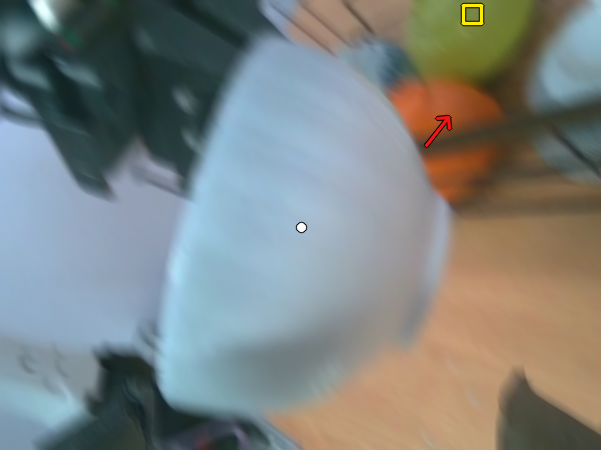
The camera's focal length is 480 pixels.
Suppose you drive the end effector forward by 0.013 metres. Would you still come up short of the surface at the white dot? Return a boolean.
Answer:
true
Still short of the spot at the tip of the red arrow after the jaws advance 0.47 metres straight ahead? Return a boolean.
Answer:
false
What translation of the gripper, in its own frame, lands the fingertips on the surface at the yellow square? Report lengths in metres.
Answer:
right: 0.112 metres, up: 0.074 metres and forward: 0.339 metres
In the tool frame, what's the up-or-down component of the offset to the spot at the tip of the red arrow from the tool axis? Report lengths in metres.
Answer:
up: 0.007 metres
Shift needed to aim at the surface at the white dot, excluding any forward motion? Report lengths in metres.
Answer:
left: 0.005 metres and up: 0.030 metres
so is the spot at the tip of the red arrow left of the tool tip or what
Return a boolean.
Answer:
false
